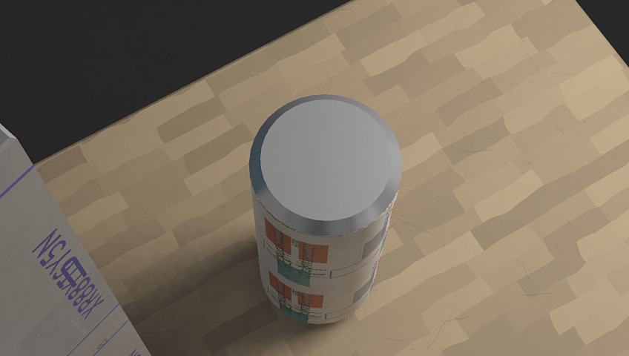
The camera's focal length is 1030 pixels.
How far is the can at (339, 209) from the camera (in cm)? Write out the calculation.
True size ~ 4.9 cm
Endpoints: (254, 209), (392, 209)
Size in pixels = 392 - 254 = 138 px
Distance from the camera = focal length * true size / size in pixels = 1030 * 4.9 / 138 = 36.6 cm
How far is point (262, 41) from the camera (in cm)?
131.8
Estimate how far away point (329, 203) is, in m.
0.35
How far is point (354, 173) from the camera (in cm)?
35.2
